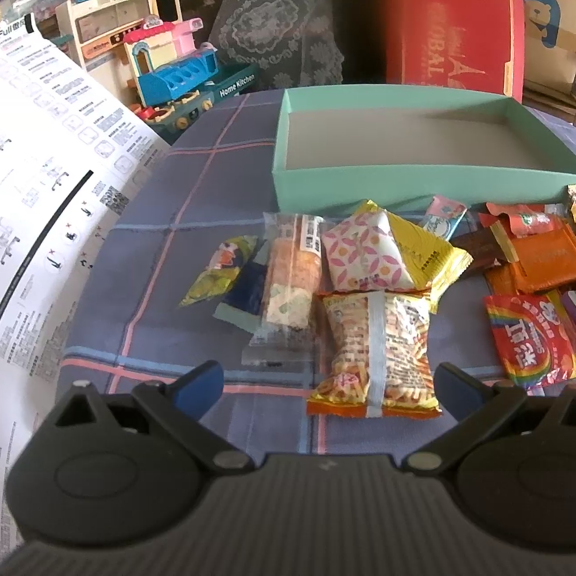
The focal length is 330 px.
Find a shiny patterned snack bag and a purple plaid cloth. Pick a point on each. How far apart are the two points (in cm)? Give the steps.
Shiny patterned snack bag: pixel (381, 375), depth ≈ 19.1 cm
Purple plaid cloth: pixel (211, 191), depth ≈ 37.1 cm
Offset in the image plane ≈ 23.9 cm
Depth offset = 37.1 - 19.1 = 18.0 cm
Total distance = √(offset in the image plane² + depth offset²) = √(23.9² + 18.0²) = 29.9 cm
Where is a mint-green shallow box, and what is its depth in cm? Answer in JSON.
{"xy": [393, 145], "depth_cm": 41.2}
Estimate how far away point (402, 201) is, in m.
0.319
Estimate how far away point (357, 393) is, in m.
0.189
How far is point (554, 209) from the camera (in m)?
0.320
